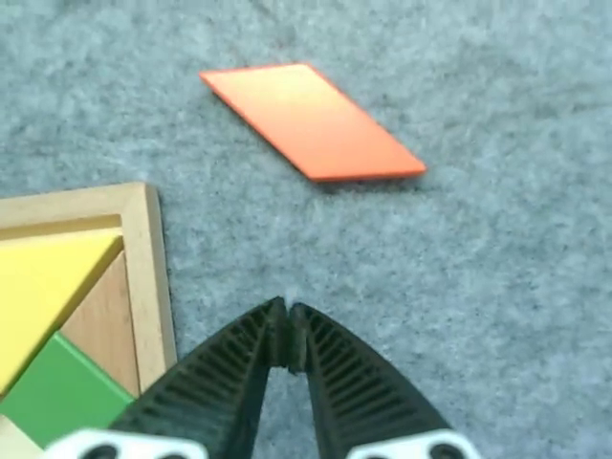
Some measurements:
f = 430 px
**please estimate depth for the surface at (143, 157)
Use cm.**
14.7 centimeters

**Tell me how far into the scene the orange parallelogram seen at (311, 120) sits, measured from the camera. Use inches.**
5.2 inches

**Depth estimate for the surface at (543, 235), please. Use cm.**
13.3 centimeters

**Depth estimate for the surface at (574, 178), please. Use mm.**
132 millimeters

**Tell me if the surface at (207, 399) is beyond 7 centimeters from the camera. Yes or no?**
yes

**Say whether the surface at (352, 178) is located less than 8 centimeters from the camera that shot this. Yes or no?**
no

